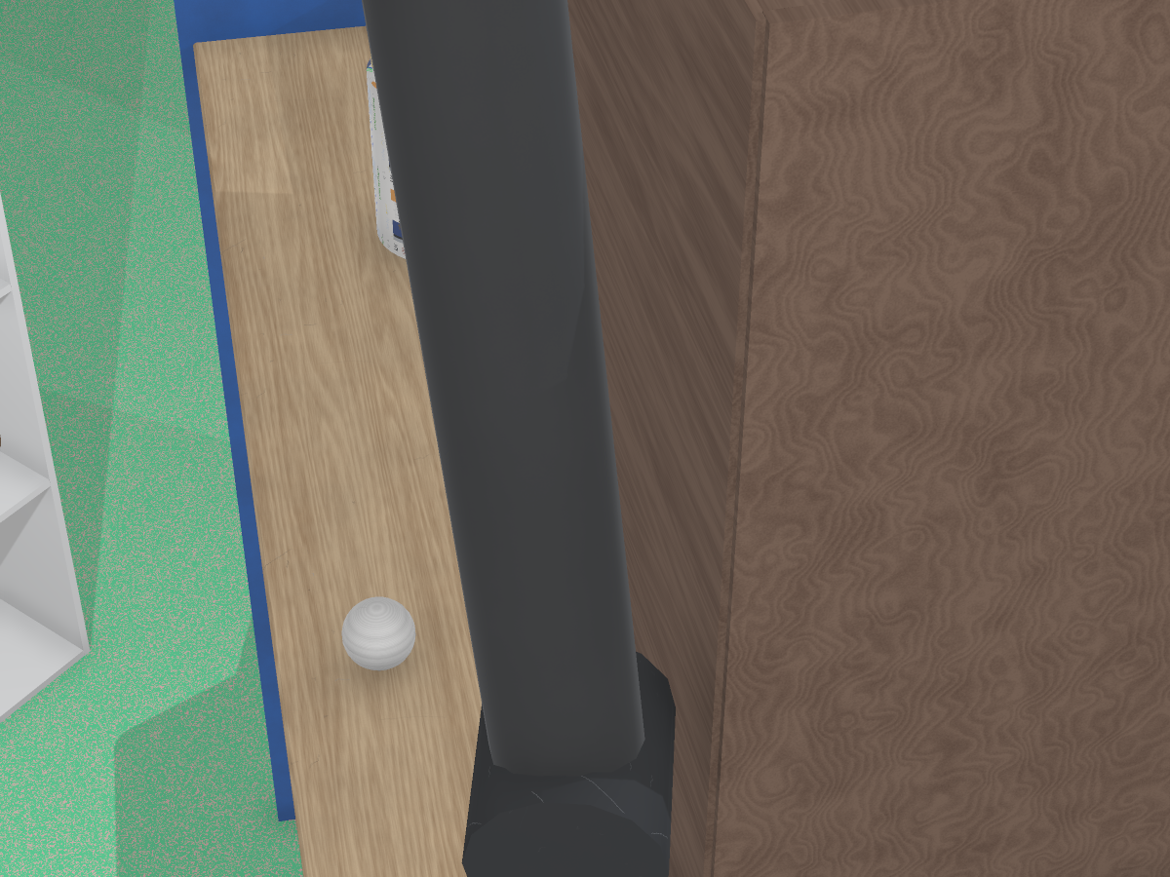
[request] Now find how far point <852, 816> is from the ball @ <378, 633>.
[reply] 30.4 centimetres
[request] So how far is point <1066, 419> from point <1082, 870>?
[reply] 30.5 centimetres
[request] how far apart point <481, 851> and point <433, 802>
[reply] 26.2 centimetres
[request] Out of point <481, 851> and point <1082, 870>, which one is the farther away?
[reply] point <1082, 870>
[request] Estimate depth: the ball @ <378, 633>.
[reply] 124.1 centimetres
[request] From this vantage point, how far off is point <433, 802>?
[reply] 119.9 centimetres
